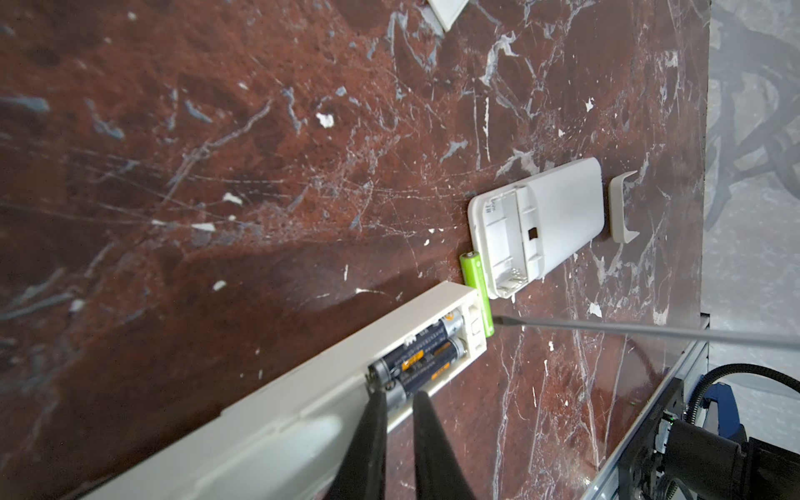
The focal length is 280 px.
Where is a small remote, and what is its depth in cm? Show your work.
Position in the image: (558, 208)
Edge pixels: (525, 178), (556, 267)
Span in the image = sqrt((556 - 525)^2 + (267 - 178)^2) = 94 px
Real span ≈ 5.5 cm
Distance = focal length * real span / span in the image = 280 * 5.5 / 94 = 16.4 cm
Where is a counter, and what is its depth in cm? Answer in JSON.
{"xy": [260, 173], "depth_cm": 9.3}
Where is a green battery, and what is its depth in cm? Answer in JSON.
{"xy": [473, 268], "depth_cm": 14.2}
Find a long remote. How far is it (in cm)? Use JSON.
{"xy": [260, 402], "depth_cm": 8.8}
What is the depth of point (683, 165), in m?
0.377
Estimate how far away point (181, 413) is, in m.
0.084
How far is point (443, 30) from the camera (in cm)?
13.3
